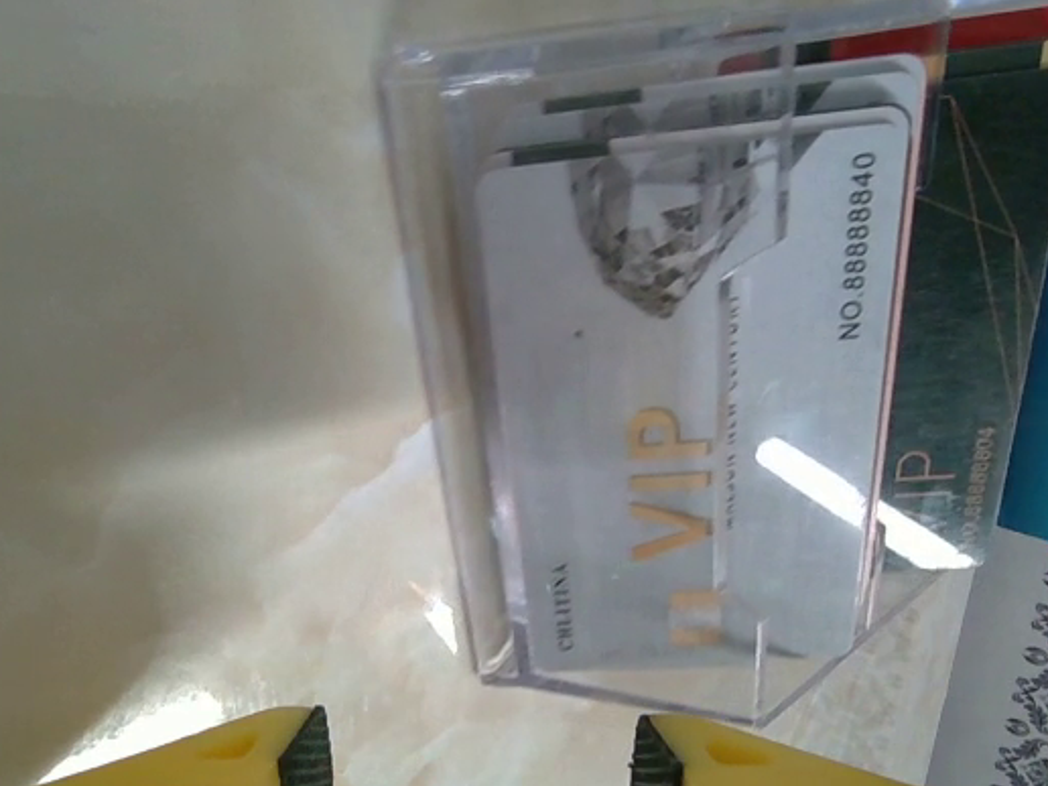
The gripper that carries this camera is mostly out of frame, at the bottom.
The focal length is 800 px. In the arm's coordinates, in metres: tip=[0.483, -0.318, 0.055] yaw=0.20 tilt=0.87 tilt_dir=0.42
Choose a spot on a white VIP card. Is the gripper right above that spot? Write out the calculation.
White VIP card: pixel (693, 431)
Going straight down, the gripper lands at: (304, 650)
Gap right in the picture ≈ 0.048 m
Gap up in the picture ≈ 0.029 m
Picture right, in the arm's axes = (cos(yaw), sin(yaw)) = (cos(0.20), sin(0.20)) = (0.980, 0.199)
Picture up, in the arm's axes = (-sin(yaw), cos(yaw)) = (-0.199, 0.980)
Move = gap right × picture right + gap up × picture up = 0.048 × (0.980, 0.199) + 0.029 × (-0.199, 0.980) = (0.041, 0.038) m
Goal = tip + move = (0.483, -0.318) + (0.041, 0.038) = (0.524, -0.280) m
Length of the move = √(0.041² + 0.038²) = 0.056 m
Lined up (within 0.02 m)? 0.056 ≥ 0.02, so no
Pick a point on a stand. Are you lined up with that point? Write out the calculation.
Stand: pixel (652, 370)
Going straight down, the gripper lands at: (304, 650)
Gap right in the picture ≈ 0.042 m
Gap up in the picture ≈ 0.038 m
Picture right, in the arm's axes = (cos(yaw), sin(yaw)) = (cos(0.20), sin(0.20)) = (0.980, 0.199)
Picture up, in the arm's axes = (-sin(yaw), cos(yaw)) = (-0.199, 0.980)
Move = gap right × picture right + gap up × picture up = 0.042 × (0.980, 0.199) + 0.038 × (-0.199, 0.980) = (0.034, 0.046) m
Goal = tip + move = (0.483, -0.318) + (0.034, 0.046) = (0.517, -0.272) m
Length of the move = √(0.034² + 0.046²) = 0.057 m
Lined up (within 0.02 m)? 0.057 ≥ 0.02, so no
